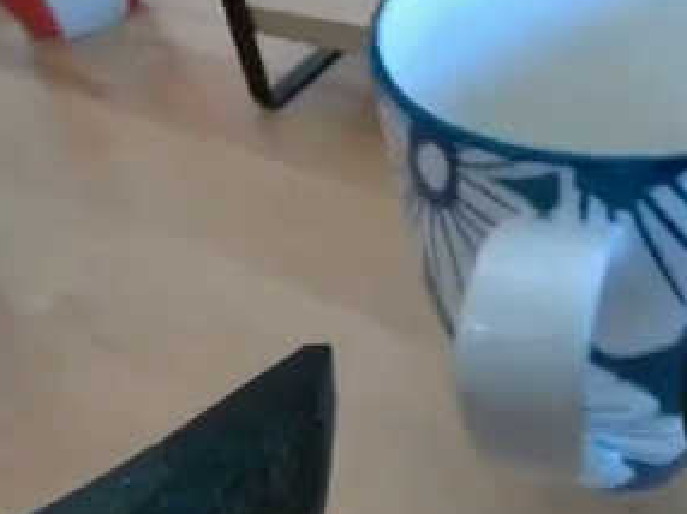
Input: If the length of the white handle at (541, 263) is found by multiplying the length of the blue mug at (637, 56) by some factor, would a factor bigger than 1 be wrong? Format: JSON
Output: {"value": "yes"}
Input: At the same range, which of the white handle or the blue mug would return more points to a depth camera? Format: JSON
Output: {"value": "the blue mug"}
